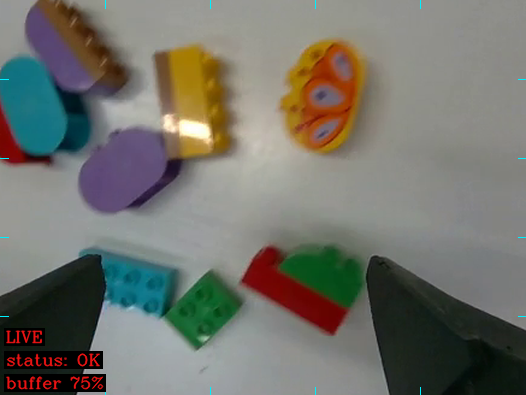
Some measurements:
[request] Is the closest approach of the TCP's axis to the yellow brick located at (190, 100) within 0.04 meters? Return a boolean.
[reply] false
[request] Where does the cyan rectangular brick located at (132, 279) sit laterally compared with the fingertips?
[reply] left by 0.073 meters
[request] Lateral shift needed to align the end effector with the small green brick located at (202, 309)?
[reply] left by 0.026 meters
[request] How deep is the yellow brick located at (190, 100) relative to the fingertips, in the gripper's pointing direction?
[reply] ~0.144 meters
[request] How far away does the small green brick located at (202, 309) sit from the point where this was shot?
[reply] ~0.299 meters
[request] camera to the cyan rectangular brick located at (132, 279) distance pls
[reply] ~0.306 meters
